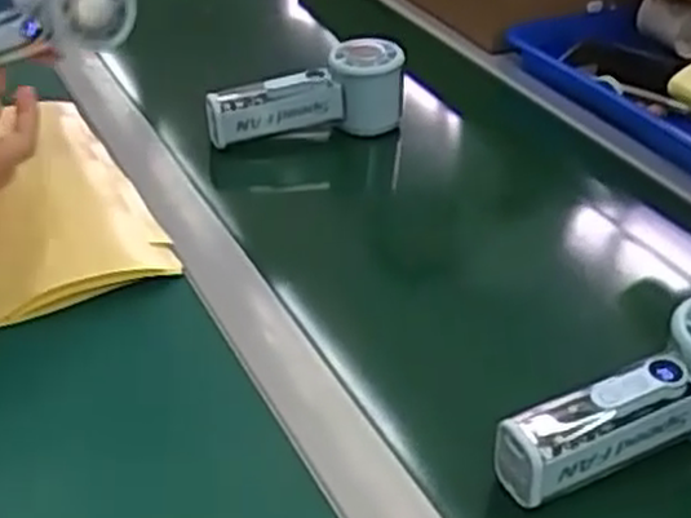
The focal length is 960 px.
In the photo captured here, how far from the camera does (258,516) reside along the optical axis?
0.592 metres

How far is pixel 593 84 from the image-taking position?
774 millimetres

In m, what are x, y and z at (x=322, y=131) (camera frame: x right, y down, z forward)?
(-0.019, -0.100, 0.742)

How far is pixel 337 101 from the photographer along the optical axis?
2.374 feet

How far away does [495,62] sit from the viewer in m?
0.869

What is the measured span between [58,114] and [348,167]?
22.7 cm

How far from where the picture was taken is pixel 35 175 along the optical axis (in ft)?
2.072

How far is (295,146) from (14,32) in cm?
22.9

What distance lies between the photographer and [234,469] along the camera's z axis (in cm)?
59.0

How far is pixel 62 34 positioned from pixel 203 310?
227mm

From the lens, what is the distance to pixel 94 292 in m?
0.558

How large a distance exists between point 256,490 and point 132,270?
15.4 centimetres

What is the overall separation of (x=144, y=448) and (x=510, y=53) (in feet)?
1.571

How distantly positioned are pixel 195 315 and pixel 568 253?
117.3cm

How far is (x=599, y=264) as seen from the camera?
5.385 feet

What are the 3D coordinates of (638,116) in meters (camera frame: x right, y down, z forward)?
(0.223, -0.110, 0.745)

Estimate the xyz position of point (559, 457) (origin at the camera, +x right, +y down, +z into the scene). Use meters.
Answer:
(0.094, 0.088, 0.436)

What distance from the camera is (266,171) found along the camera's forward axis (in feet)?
2.471
